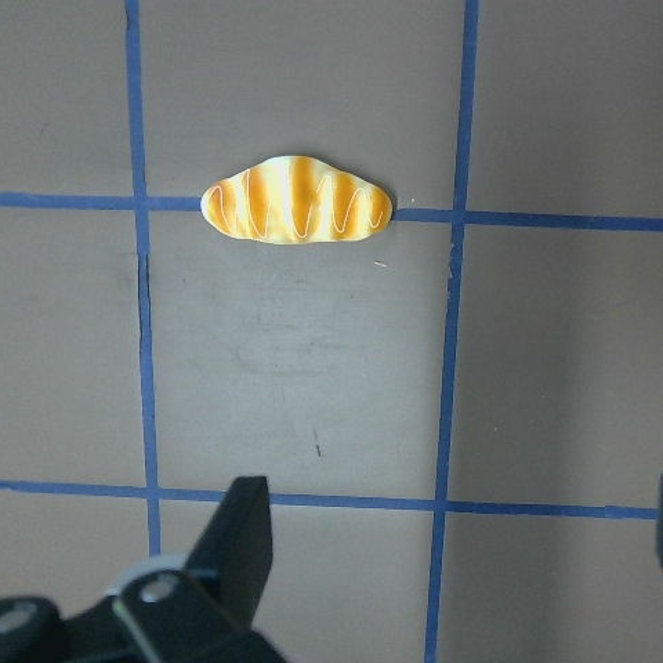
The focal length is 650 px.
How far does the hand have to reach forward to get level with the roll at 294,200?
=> 0.319 metres.
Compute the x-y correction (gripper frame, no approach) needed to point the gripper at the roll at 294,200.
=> Left by 0.106 metres, up by 0.066 metres.
